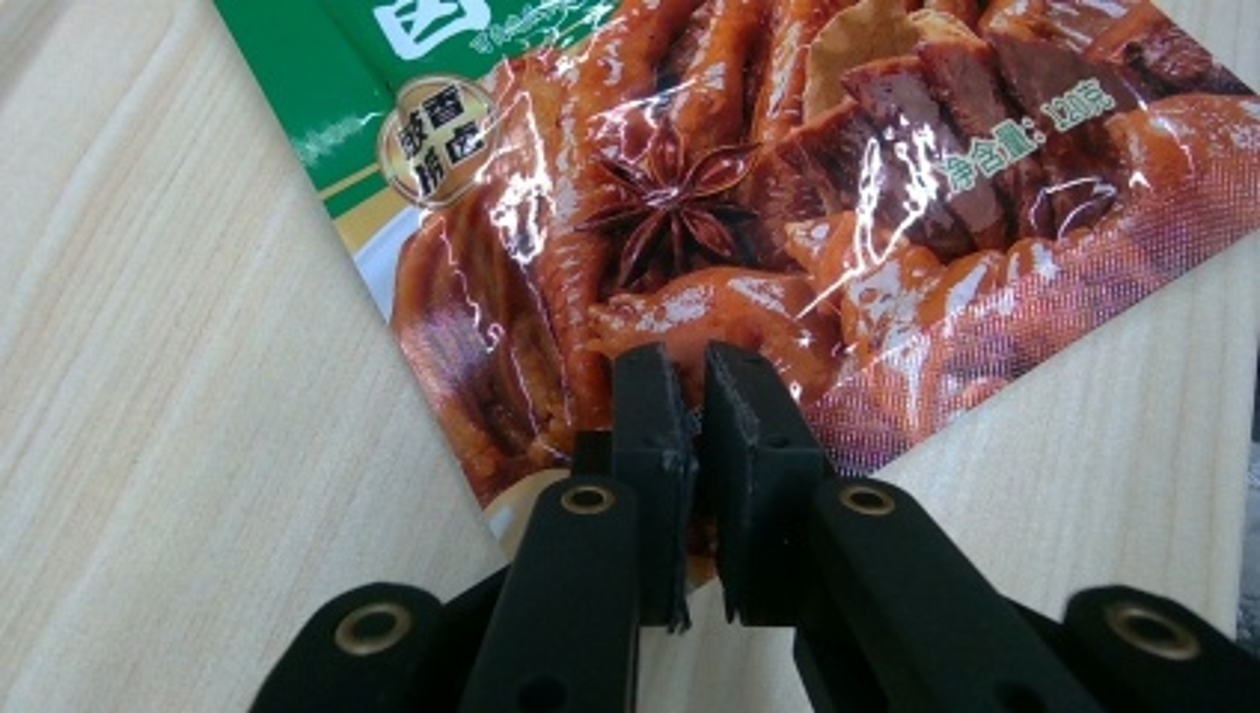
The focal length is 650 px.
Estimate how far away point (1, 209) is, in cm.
13.0
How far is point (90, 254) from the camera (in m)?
0.127
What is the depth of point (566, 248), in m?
0.113
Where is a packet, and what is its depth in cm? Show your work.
Position in the image: (872, 185)
Endpoints: (352, 254), (1213, 254)
Apparent size = 1213 - 352 = 861 px
Physical size ≈ 15.8 cm
Distance = focal length × physical size / apparent size = 650 × 15.8 / 861 = 11.9 cm
